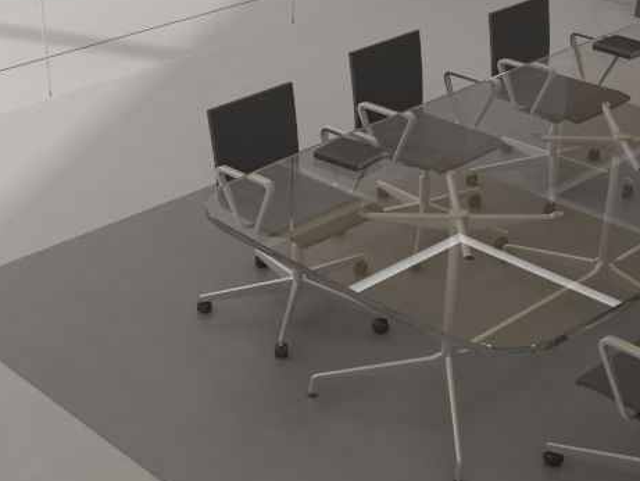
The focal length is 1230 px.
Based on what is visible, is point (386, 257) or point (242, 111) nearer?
point (386, 257)

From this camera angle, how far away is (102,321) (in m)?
4.67

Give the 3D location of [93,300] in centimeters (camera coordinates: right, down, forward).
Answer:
(-89, 24, 481)

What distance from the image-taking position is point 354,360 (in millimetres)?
4461

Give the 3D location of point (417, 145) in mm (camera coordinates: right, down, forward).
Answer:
(339, -334, 4388)

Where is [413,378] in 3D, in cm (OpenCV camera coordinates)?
(33, 49, 437)

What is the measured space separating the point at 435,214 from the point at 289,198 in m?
0.47

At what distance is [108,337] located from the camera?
4570mm

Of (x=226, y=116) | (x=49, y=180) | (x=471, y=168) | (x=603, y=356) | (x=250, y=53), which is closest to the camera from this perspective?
(x=603, y=356)

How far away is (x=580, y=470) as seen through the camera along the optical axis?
3930 mm

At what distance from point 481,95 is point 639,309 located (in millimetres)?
1019

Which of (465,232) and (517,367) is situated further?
(517,367)

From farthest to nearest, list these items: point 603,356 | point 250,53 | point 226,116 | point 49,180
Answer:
point 250,53 > point 49,180 > point 226,116 > point 603,356

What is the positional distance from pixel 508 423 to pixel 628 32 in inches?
85.3

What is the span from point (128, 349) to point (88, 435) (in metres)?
0.53

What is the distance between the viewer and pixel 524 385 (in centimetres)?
434

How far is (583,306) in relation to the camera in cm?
341

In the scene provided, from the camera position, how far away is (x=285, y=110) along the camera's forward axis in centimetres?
472

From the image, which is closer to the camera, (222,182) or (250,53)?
(222,182)

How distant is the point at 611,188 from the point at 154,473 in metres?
1.73

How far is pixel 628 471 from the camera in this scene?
3929 mm

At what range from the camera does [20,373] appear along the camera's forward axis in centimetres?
434

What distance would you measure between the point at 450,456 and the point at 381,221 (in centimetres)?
79
